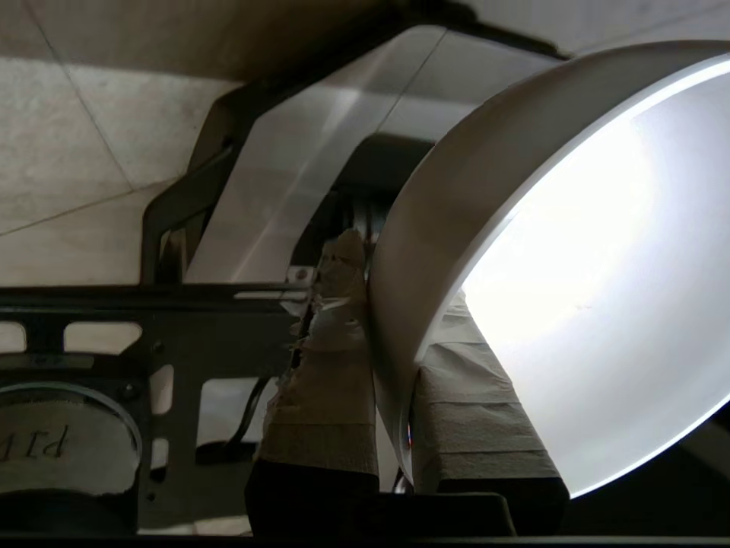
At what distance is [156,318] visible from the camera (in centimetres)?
24.2

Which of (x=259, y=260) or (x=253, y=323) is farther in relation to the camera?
(x=259, y=260)

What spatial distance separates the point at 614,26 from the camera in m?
0.717

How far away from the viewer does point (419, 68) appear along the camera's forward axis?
40.5 centimetres

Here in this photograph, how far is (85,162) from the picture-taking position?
60.3 cm

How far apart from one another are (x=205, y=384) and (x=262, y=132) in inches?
9.29

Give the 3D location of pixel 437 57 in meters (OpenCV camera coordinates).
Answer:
(0.058, -0.174, 0.404)

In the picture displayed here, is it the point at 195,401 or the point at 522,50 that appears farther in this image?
the point at 522,50

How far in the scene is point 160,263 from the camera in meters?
0.483

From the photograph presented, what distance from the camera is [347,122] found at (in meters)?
0.415

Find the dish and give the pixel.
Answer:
[611,267]

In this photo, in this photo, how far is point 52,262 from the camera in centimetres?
67.0

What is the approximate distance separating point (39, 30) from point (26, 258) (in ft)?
1.001

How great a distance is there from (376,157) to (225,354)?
0.821 ft

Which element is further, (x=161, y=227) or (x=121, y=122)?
(x=121, y=122)

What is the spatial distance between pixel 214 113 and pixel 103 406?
0.377 metres

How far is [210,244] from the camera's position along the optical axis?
46.7 centimetres

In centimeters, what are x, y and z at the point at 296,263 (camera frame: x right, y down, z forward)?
(-7.3, -1.1, 52.5)
